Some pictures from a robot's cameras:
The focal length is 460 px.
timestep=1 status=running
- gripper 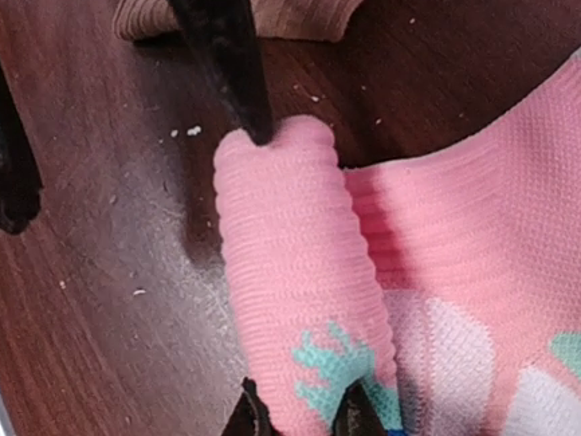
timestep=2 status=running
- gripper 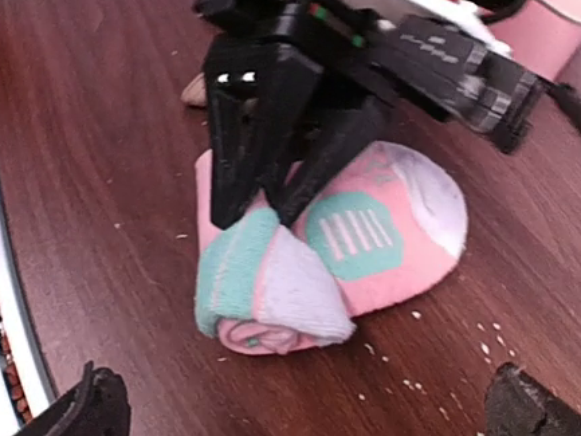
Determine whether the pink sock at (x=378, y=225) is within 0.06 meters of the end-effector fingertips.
no
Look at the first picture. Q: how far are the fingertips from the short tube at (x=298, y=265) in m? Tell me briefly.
About 0.037 meters from the short tube at (x=298, y=265).
